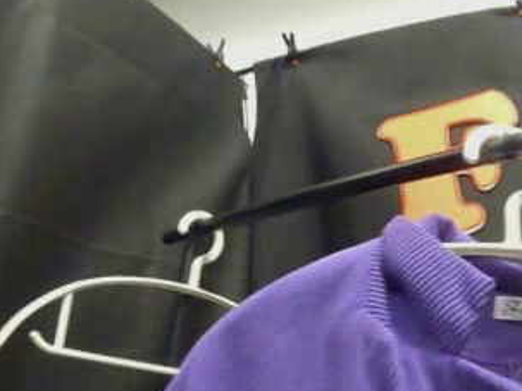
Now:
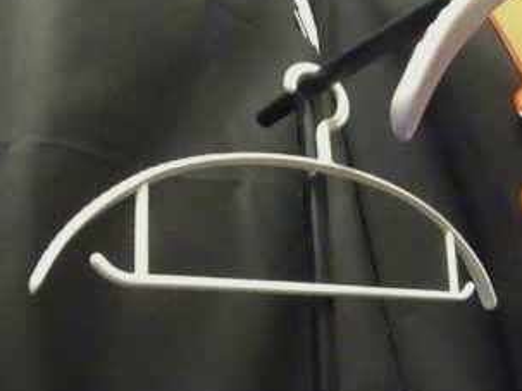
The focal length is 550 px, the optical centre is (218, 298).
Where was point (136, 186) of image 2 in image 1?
[63, 294]
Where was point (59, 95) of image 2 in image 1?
[26, 176]
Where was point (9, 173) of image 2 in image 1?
out of view
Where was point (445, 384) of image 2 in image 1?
out of view
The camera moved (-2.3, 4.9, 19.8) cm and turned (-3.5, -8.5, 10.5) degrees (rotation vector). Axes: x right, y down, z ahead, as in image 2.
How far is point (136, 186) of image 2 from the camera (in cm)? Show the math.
In image 1: (63, 294)
Lens distortion: too large to triangulate
Depth ≈ 27.2 cm
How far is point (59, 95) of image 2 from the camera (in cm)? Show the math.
In image 1: (26, 176)
Lens distortion: too large to triangulate
Depth ≈ 52.5 cm
